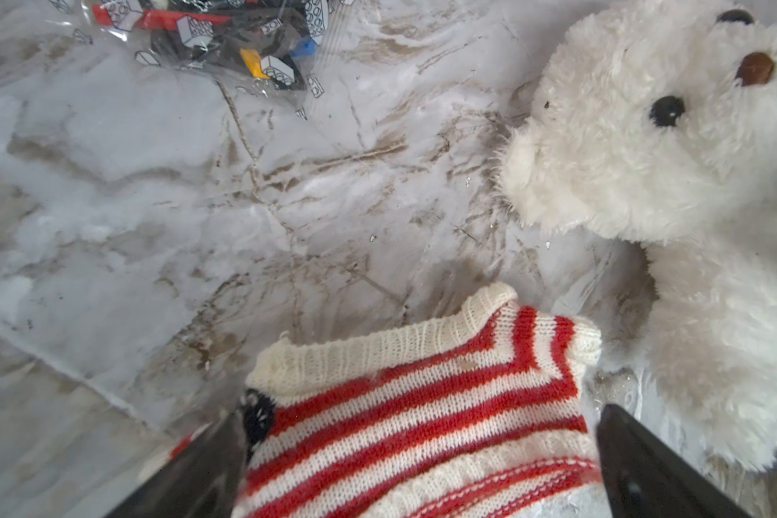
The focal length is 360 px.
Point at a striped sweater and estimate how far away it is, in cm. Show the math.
Location: (427, 427)
Edges: (269, 407), (579, 406)
Size in pixels = √((579 − 269)² + (407 − 406)²) = 310 px
Actual size ≈ 13.5 cm
Distance = focal length × actual size / size in pixels = 360 × 13.5 / 310 = 15.7 cm
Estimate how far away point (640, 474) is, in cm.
7.5
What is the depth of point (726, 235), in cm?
16.7
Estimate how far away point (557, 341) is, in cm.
15.7
